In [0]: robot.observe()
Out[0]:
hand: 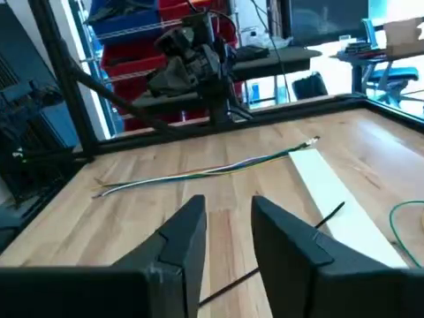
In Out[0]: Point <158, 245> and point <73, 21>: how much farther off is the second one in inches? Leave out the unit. 105
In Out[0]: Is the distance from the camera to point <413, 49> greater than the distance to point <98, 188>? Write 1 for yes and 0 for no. 1
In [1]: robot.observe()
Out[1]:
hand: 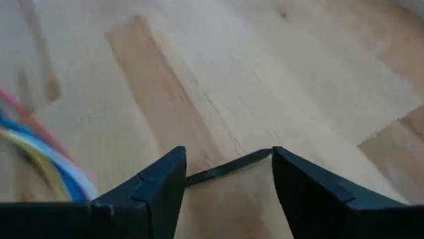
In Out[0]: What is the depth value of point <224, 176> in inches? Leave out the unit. 20
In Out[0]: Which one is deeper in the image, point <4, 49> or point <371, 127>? point <4, 49>
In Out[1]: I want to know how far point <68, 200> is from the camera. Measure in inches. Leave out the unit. 5
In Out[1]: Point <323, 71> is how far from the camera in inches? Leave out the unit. 5
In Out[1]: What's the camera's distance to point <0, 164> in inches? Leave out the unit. 6
